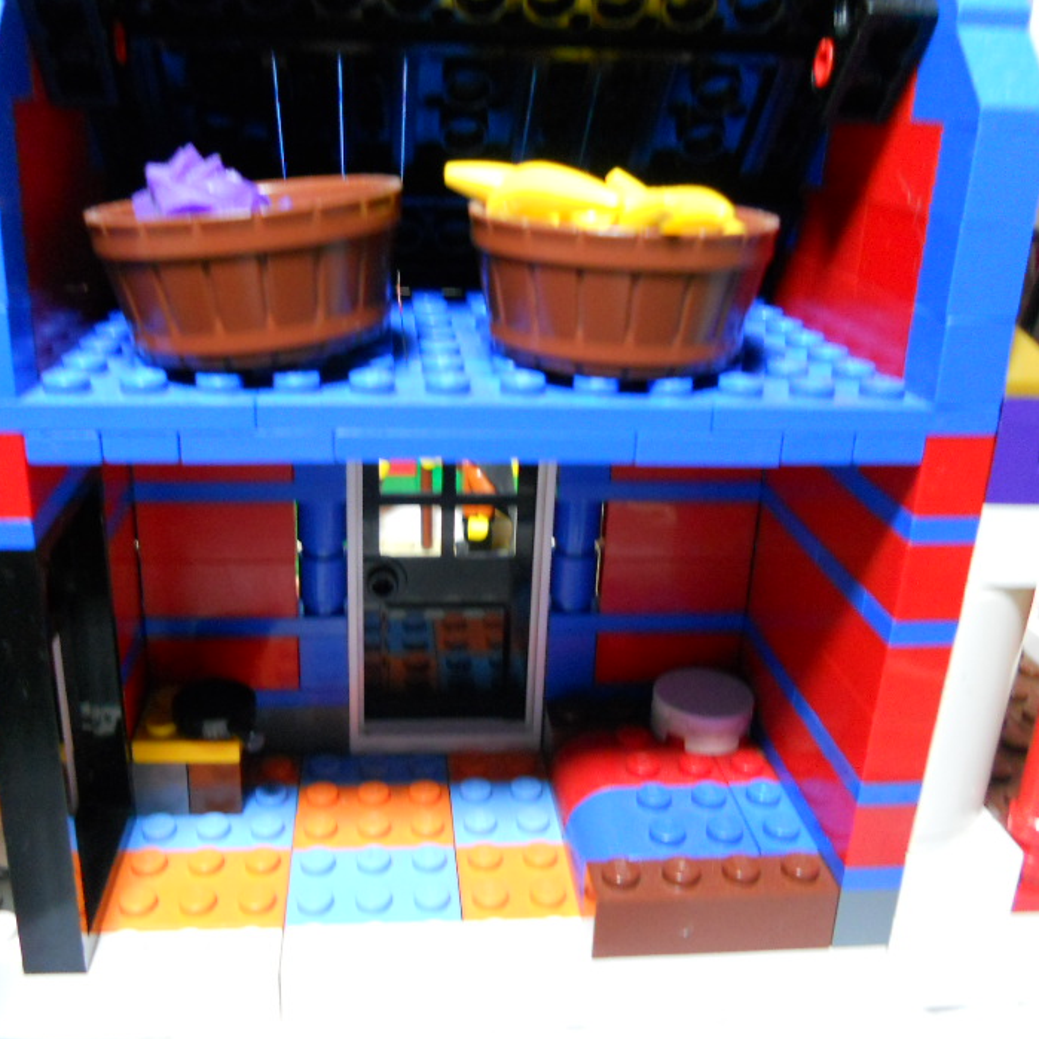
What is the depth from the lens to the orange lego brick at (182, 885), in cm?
16.5
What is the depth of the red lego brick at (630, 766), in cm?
18.2
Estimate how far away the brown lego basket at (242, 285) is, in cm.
13.3
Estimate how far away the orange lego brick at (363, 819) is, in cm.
18.1
